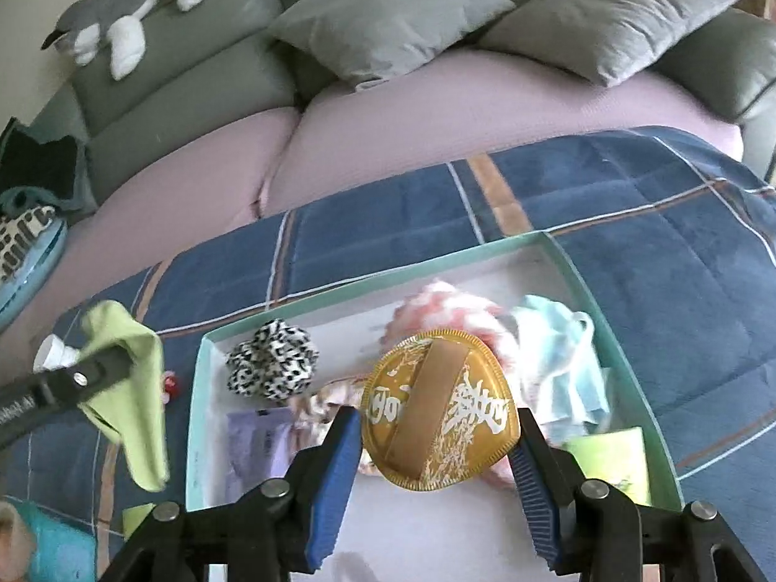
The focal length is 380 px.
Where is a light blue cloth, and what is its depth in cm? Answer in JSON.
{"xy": [566, 362], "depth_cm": 19.3}
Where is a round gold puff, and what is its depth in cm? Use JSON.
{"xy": [439, 418], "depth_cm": 10.8}
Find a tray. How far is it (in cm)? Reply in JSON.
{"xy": [200, 375], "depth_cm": 26.1}
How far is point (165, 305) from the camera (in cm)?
36.4
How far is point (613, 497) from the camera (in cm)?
6.9
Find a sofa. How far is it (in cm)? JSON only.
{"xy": [485, 101], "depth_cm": 48.3}
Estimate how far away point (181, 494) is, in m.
0.231
